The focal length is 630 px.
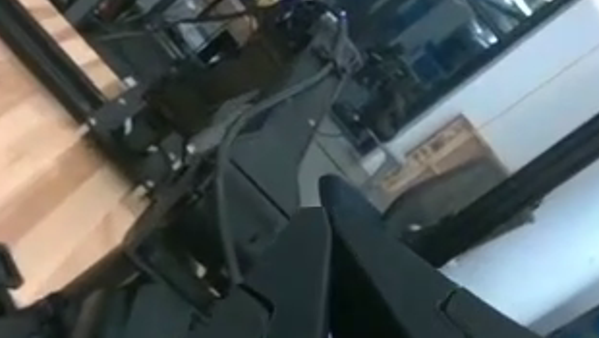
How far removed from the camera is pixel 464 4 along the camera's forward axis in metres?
4.50

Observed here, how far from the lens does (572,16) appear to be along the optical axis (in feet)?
14.70

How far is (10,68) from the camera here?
75.0 cm

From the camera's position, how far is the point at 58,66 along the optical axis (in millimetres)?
816

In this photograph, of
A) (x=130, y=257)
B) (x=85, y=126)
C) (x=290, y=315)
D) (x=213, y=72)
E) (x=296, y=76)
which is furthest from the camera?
(x=85, y=126)

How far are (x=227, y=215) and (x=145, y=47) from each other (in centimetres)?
256.4

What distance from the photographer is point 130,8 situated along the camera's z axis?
2.86 m

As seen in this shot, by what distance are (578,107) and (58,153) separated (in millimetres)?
4510

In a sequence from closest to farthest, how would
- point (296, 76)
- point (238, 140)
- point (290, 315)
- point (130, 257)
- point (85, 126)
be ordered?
1. point (290, 315)
2. point (130, 257)
3. point (238, 140)
4. point (296, 76)
5. point (85, 126)

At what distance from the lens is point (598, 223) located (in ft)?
14.00

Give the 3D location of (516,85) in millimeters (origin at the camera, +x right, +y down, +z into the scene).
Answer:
(1592, -615, 4617)

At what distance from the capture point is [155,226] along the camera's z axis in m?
0.34

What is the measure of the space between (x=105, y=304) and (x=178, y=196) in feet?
0.23

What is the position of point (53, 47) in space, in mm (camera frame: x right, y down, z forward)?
(-331, -163, 819)

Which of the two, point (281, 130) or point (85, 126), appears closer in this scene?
point (281, 130)

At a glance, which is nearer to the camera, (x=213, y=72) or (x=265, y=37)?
(x=265, y=37)

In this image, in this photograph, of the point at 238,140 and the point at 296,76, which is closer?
the point at 238,140

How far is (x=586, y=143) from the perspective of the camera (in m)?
0.75

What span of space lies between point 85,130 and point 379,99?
1.53m

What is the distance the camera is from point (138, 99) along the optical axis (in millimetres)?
879

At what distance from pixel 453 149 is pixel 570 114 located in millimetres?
873

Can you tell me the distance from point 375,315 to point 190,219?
0.28m

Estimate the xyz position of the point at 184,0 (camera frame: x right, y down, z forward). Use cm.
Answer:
(-60.9, -88.6, 323.3)
